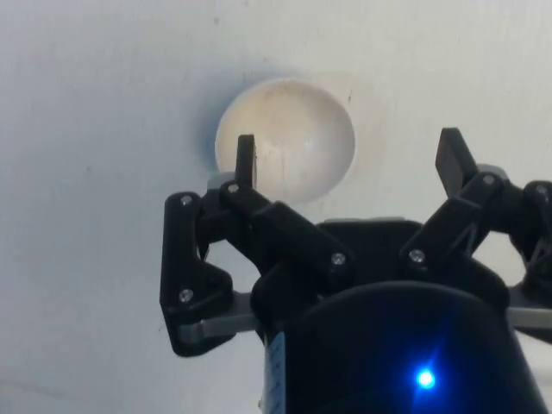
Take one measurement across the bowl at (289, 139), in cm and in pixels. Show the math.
Physical size: about 11.7 cm
Edge pixels: (228, 106), (346, 172)
Size in pixels = sqrt((346 - 228)^2 + (172 - 106)^2) = 135 px
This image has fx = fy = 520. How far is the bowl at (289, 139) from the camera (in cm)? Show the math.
Depth = focal length * physical size / size in pixels = 520 * 11.7 / 135 = 45.1 cm
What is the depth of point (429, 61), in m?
0.455
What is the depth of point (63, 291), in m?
0.595
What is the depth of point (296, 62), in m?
0.452
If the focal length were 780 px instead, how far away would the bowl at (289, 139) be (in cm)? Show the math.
Depth = focal length * physical size / size in pixels = 780 * 11.7 / 135 = 67.6 cm
